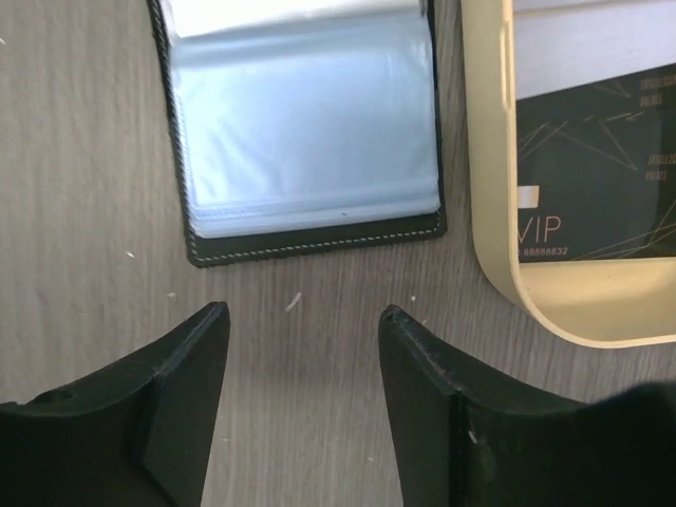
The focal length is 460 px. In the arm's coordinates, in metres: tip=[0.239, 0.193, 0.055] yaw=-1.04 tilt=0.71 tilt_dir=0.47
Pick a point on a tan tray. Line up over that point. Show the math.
Tan tray: pixel (639, 301)
Where the gripper would land: (296, 285)
Gap right in the image ≈ 0.137 m
Gap up in the image ≈ -0.004 m
Image right, in the arm's axes = (cos(yaw), sin(yaw)) = (cos(-1.04), sin(-1.04)) = (0.506, -0.862)
Image up, in the arm's axes = (-sin(yaw), cos(yaw)) = (0.862, 0.506)
Move = gap right · image right + gap up · image up = 0.137 · (0.506, -0.862) + (-0.004) · (0.862, 0.506) = (0.066, -0.120) m
New position = tip + move = (0.239, 0.193) + (0.066, -0.120) = (0.305, 0.073) m
Length of the move = √(0.066² + (-0.120)²) = 0.137 m
Already lined up (within 0.02 m)? 0.137 ≥ 0.02, so no
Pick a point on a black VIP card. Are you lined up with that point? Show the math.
Black VIP card: pixel (615, 171)
Where the gripper would land: (296, 285)
Gap right in the image ≈ 0.121 m
Gap up in the image ≈ 0.047 m
Image right, in the arm's axes = (cos(yaw), sin(yaw)) = (cos(-1.04), sin(-1.04)) = (0.506, -0.862)
Image up, in the arm's axes = (-sin(yaw), cos(yaw)) = (0.862, 0.506)
Move = gap right · image right + gap up · image up = 0.121 · (0.506, -0.862) + 0.047 · (0.862, 0.506) = (0.102, -0.081) m
New position = tip + move = (0.239, 0.193) + (0.102, -0.081) = (0.341, 0.112) m
Length of the move = √(0.102² + (-0.081)²) = 0.130 m
Lined up (within 0.02 m)? 0.130 ≥ 0.02, so no
